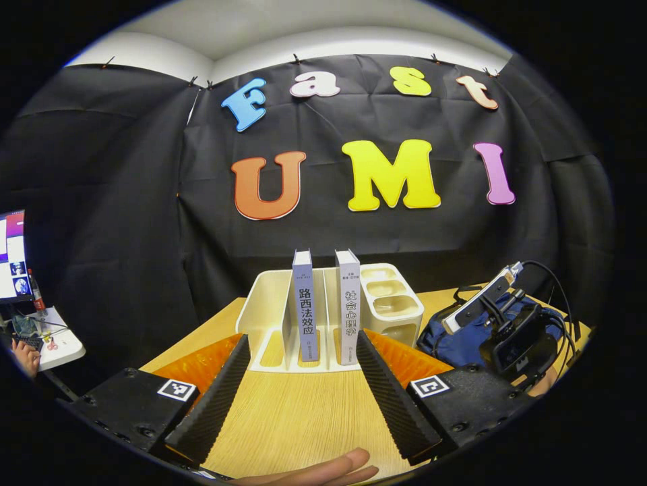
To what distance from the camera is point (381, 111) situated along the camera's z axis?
2.235 ft

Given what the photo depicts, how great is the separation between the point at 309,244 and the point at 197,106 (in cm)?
99.8

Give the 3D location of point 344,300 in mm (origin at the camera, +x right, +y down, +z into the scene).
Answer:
(36, 108, 343)

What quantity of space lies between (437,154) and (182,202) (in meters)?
1.054

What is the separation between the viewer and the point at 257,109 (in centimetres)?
74.6

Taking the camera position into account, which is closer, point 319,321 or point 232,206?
point 319,321

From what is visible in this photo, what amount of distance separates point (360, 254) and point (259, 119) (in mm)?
766

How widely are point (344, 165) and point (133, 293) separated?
96.4cm

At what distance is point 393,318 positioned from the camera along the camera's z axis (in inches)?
13.03

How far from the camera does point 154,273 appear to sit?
0.635 meters

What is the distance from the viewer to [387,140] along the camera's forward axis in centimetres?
69.2

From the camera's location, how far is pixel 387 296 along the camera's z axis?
394mm

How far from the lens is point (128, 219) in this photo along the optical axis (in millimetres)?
531

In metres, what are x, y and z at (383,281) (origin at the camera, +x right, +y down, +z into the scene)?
(0.136, 0.095, 0.457)

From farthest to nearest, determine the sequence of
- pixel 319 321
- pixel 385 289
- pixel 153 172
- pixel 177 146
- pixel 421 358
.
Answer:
pixel 177 146
pixel 153 172
pixel 319 321
pixel 385 289
pixel 421 358

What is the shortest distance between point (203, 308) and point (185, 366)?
90.3cm

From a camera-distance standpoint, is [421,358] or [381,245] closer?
[421,358]

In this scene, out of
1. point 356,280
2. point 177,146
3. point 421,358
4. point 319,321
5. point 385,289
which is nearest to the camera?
point 421,358

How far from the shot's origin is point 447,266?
0.713 m

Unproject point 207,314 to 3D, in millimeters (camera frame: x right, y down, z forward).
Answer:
(-517, 367, 811)

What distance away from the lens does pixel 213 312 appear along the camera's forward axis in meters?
0.812

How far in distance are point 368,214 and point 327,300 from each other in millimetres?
377
